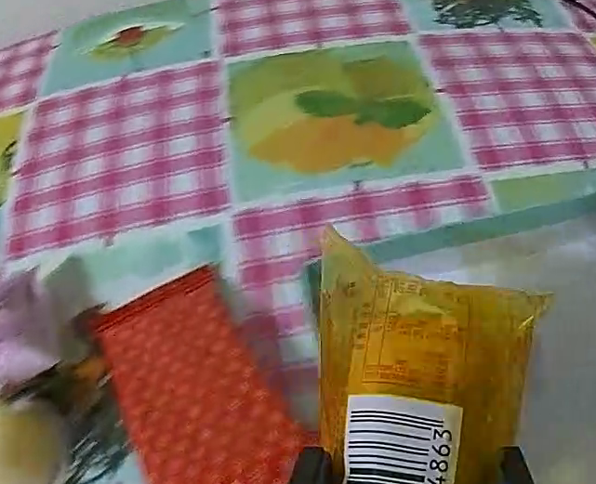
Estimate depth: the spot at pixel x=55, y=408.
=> 22.1cm
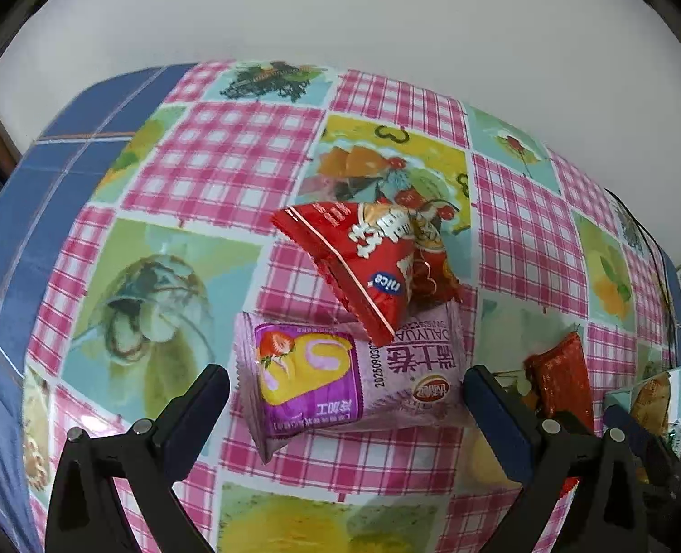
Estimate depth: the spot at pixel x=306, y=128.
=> 18.6cm
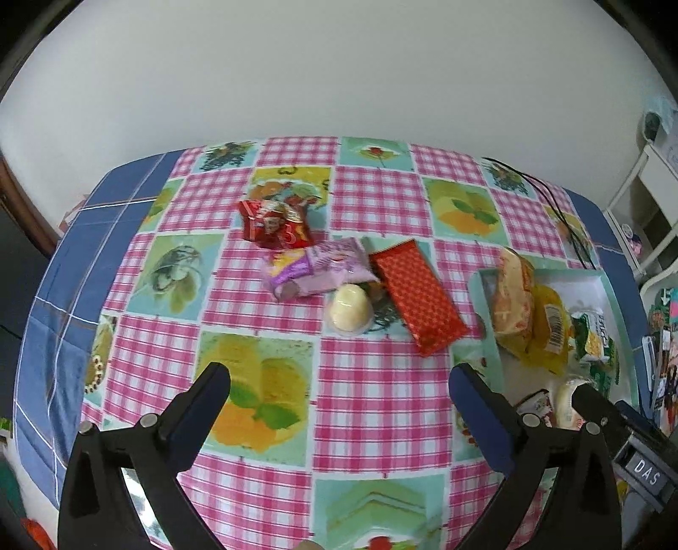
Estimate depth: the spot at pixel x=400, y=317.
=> 24.7cm
